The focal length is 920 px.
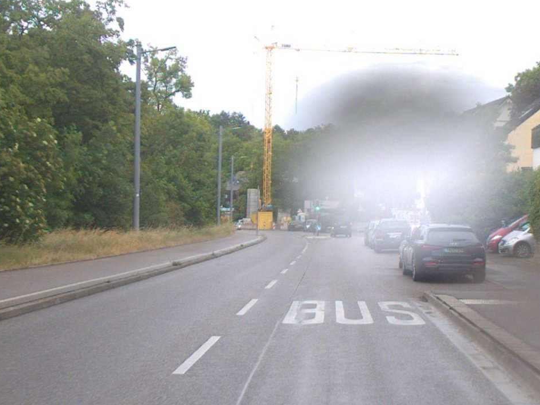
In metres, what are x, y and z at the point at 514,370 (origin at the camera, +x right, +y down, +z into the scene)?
(2.55, 1.67, 9.47)

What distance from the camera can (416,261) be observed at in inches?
953

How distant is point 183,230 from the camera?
54.2 meters

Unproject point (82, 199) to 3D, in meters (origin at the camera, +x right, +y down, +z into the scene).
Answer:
(-8.42, -0.11, 41.80)

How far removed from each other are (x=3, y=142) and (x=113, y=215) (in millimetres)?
14102

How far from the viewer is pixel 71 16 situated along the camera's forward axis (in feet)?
145

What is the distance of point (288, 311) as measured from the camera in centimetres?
1589

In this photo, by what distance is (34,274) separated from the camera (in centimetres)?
2260

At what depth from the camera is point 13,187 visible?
2786 centimetres

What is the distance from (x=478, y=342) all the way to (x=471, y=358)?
1.32 meters

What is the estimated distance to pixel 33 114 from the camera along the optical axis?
36.7 m

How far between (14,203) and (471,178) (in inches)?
1361

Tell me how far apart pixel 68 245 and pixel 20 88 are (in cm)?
685

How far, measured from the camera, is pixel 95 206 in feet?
139

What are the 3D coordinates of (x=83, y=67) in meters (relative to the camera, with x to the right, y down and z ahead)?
(-8.48, -5.86, 42.36)

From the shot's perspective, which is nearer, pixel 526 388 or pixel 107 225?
pixel 526 388

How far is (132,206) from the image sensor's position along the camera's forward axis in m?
42.3

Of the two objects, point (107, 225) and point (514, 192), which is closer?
point (107, 225)

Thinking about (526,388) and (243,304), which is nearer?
(526,388)

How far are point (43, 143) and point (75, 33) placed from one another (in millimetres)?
14532

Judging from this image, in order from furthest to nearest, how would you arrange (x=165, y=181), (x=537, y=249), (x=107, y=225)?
(x=165, y=181), (x=107, y=225), (x=537, y=249)

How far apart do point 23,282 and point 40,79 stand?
59.8 ft

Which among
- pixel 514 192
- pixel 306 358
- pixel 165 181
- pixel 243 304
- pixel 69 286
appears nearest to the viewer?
pixel 306 358
